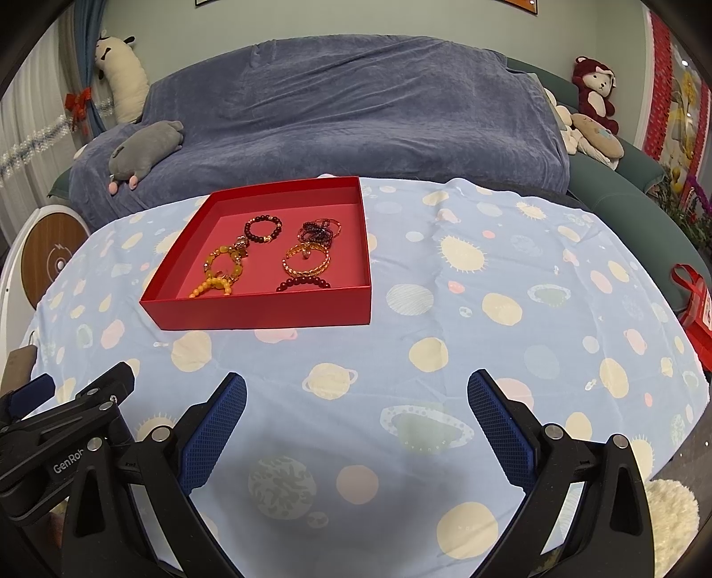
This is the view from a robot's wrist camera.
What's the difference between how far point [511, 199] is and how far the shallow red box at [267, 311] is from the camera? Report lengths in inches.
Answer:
8.0 inches
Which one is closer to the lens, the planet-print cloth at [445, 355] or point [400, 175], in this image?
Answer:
the planet-print cloth at [445, 355]
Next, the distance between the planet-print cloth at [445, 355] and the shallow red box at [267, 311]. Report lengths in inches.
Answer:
6.4 inches
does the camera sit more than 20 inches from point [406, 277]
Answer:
no
